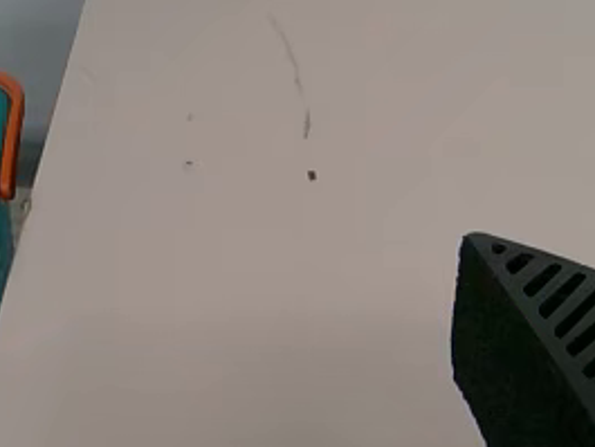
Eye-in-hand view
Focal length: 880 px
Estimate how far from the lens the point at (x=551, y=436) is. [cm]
Along the camera's viewing axis, the point at (x=551, y=436) is 10.2 centimetres out.
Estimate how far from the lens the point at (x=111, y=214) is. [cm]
Along the camera's viewing axis, the point at (x=111, y=214) is 39.1 centimetres out.
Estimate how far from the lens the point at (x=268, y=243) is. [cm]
Along the camera's viewing axis, the point at (x=268, y=243) is 38.4 centimetres out.
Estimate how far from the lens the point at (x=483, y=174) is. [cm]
Along the camera's viewing axis, the point at (x=483, y=174) is 42.1 centimetres out.
